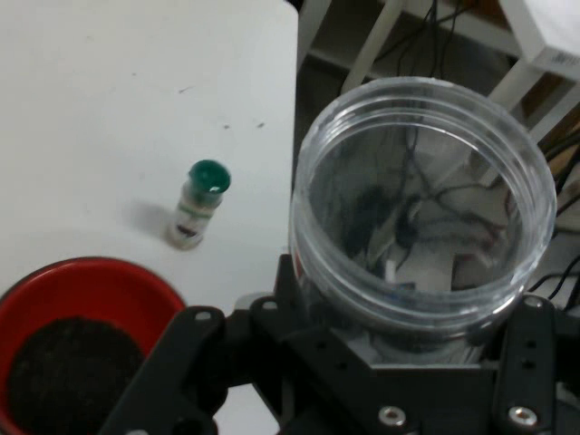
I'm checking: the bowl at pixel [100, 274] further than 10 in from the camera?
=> Yes
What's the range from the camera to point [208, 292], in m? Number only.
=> 0.531
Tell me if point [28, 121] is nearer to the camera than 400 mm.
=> No
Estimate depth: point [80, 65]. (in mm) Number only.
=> 627
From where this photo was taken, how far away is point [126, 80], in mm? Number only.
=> 641
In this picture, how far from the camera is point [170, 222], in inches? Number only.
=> 21.1
